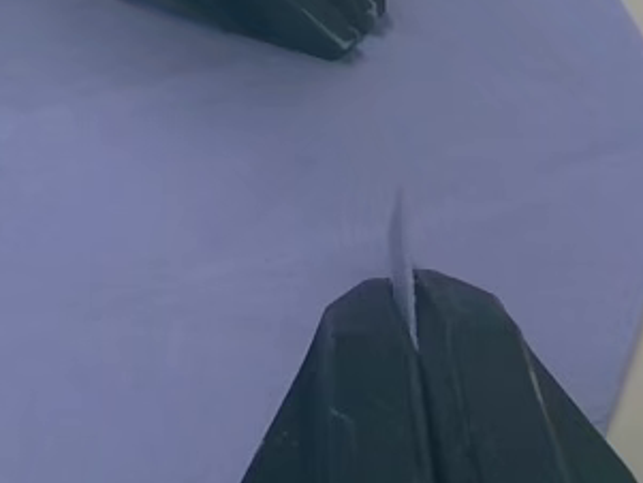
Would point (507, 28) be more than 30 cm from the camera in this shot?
no
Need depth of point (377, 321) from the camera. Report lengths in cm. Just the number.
7.8
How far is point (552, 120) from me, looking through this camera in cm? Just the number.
10.9
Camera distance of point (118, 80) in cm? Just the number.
11.8
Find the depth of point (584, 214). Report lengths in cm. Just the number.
10.3
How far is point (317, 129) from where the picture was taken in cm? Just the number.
11.7
